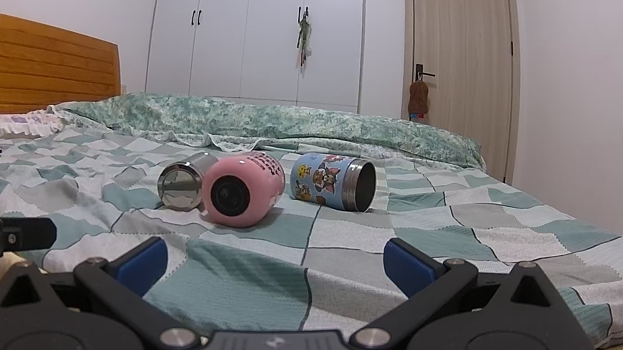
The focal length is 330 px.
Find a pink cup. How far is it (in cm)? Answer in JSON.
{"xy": [240, 189], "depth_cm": 34.6}
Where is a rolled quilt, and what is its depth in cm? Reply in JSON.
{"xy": [276, 125], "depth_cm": 112.7}
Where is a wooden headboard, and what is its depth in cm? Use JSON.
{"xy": [8, 62], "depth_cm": 116.1}
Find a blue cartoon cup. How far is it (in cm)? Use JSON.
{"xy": [331, 181], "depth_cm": 44.9}
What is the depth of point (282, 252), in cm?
28.9
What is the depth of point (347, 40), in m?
2.153
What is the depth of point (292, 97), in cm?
227.8
